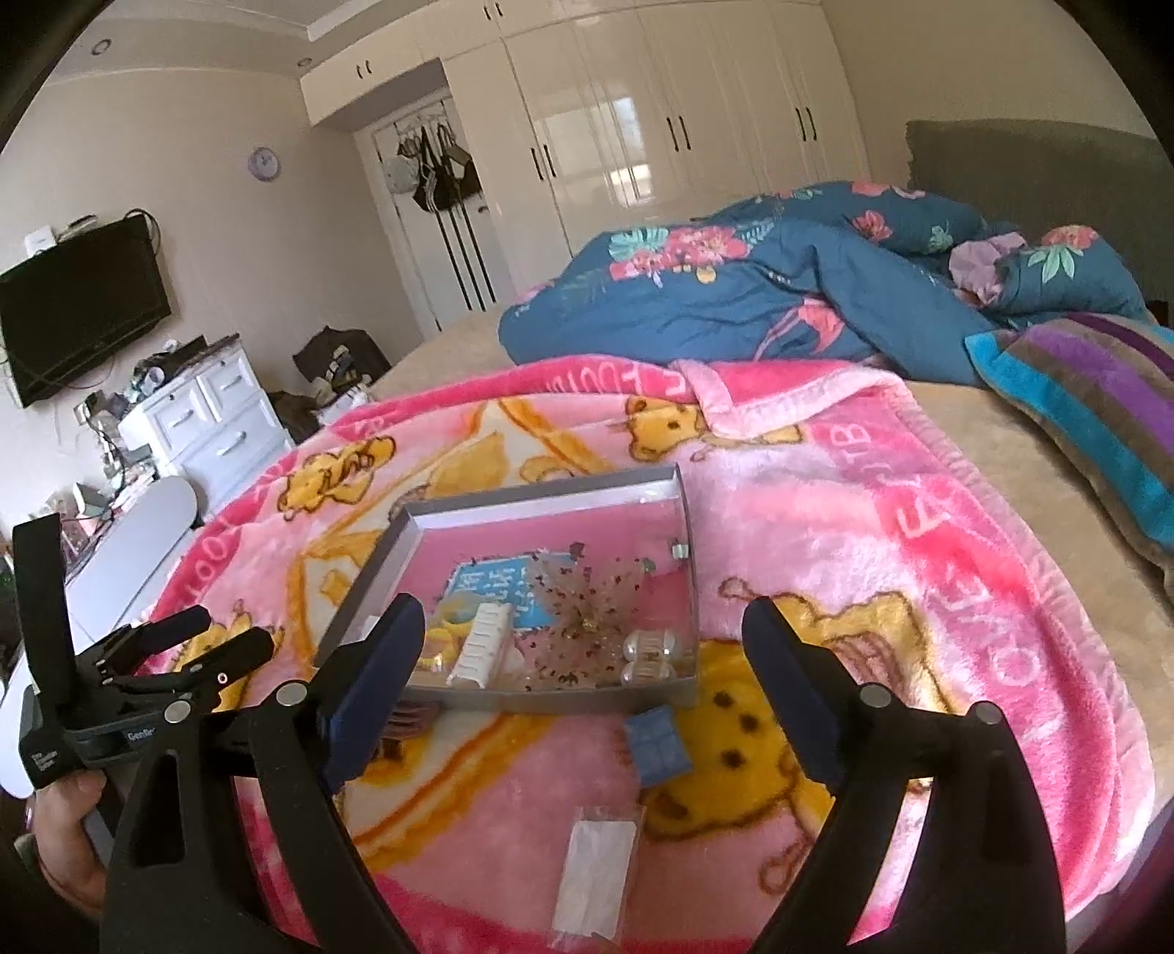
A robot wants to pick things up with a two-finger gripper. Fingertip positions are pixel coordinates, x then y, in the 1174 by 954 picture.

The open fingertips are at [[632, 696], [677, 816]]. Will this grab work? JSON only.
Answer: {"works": false, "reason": "blocked"}

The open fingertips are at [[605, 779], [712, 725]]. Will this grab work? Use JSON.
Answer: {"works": true}

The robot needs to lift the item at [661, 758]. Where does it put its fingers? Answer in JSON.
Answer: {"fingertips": [[615, 765], [699, 736]]}

